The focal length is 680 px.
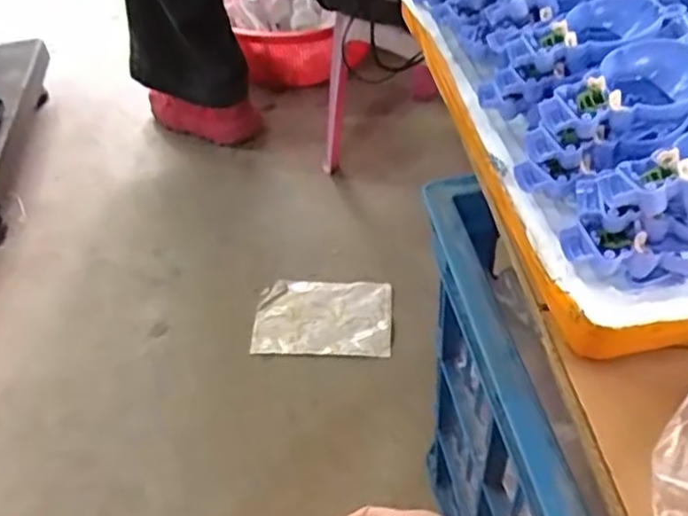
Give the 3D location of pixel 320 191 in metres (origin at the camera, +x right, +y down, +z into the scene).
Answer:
(-0.042, -0.119, 1.199)

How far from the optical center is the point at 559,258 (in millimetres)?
393

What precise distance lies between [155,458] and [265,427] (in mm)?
142

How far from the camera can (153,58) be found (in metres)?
1.160

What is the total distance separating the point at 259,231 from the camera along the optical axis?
1.145 meters

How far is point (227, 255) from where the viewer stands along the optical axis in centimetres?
112.2

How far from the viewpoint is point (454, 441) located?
2.288 feet

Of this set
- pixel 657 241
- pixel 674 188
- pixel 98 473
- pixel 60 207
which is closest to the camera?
pixel 674 188

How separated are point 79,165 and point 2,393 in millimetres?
482

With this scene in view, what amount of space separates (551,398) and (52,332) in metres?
0.781

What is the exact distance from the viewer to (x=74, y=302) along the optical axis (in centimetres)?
104.4

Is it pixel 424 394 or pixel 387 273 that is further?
pixel 387 273

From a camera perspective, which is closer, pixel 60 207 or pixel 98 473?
pixel 98 473

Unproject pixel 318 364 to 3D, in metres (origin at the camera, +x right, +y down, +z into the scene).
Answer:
(-0.035, 0.146, 0.929)

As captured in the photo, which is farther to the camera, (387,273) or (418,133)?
(418,133)

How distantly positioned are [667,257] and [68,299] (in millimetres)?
915

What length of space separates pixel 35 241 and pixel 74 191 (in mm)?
118

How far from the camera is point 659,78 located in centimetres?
41.4

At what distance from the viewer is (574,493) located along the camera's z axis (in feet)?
1.206

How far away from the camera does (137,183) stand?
121.6 centimetres

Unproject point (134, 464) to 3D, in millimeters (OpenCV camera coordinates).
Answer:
(-263, 258, 842)

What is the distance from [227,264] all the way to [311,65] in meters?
0.552

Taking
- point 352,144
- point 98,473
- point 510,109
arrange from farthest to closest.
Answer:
point 352,144, point 98,473, point 510,109
